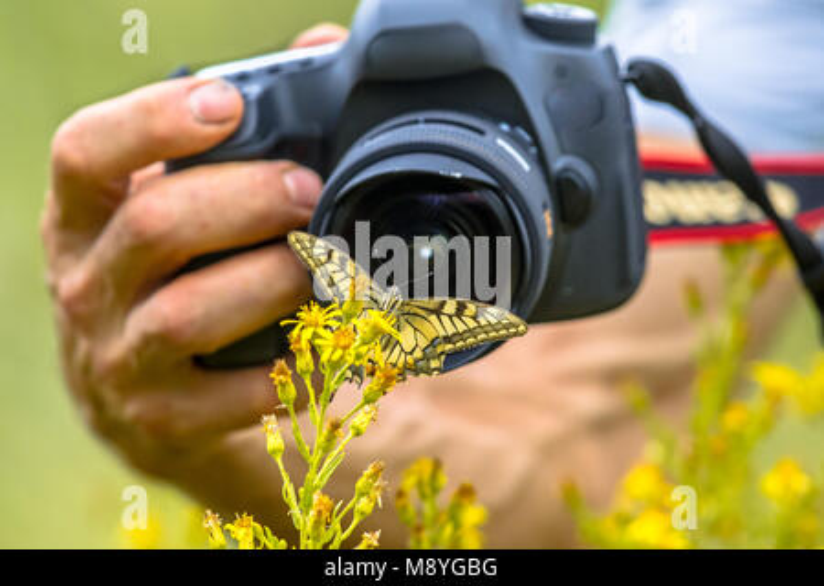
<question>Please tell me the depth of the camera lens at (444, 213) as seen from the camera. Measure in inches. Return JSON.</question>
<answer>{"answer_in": 19}</answer>
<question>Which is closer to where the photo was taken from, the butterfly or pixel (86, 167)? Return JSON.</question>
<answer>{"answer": "butterfly"}</answer>
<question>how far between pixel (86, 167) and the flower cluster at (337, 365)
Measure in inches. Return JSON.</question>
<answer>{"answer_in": 8}</answer>
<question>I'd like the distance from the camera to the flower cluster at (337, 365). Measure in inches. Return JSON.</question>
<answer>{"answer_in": 16}</answer>
